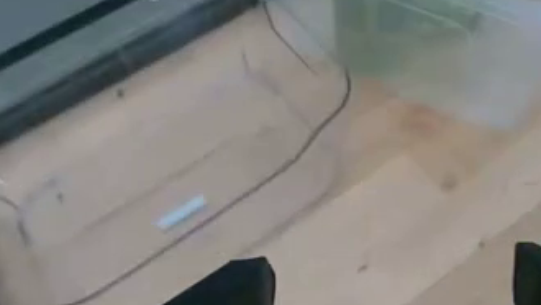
Please report the distance between the lens and the point at (194, 84). In centimeters, please. Leave out the unit. 47.2
Give me the range from the camera to the point at (518, 192). In centimeters, please. Leave out the unit. 37.1
The point at (43, 120) — depth in centimeters? Leave out the unit. 47.5
How far are the point at (194, 84) and the point at (518, 192) from each other in centimeters? Leave out the unit. 28.1
Need depth of the point at (438, 27) from the camera. In centimeters, please. Leave out the unit. 33.1
Please report the distance between the lens and the point at (9, 238). In centimeters, please. Leave out the unit. 42.6
Find the distance between the point at (130, 227) and the camera. In centimeters, please. Leave out the unit. 41.2
